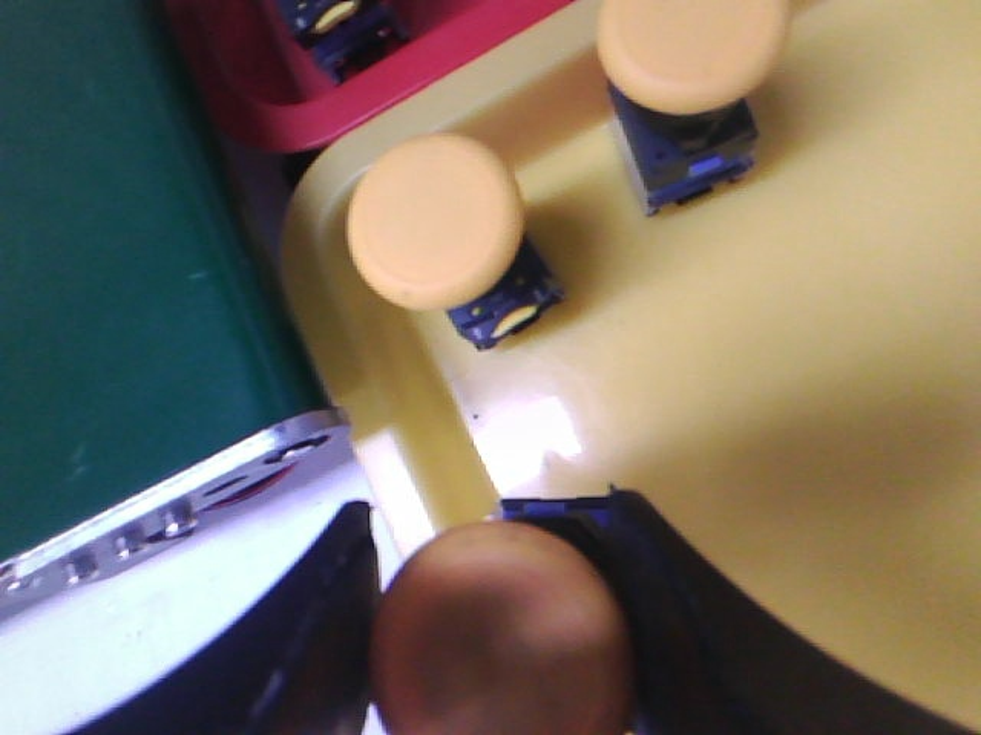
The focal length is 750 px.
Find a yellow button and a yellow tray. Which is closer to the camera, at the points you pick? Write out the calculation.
Yellow button: at (437, 210), depth ≈ 15.7 cm
Yellow tray: at (757, 359), depth ≈ 21.3 cm
Depths: 15.7 < 21.3
Answer: yellow button
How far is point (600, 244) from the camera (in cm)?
22.6
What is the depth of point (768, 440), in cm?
20.9
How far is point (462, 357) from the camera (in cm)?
22.9
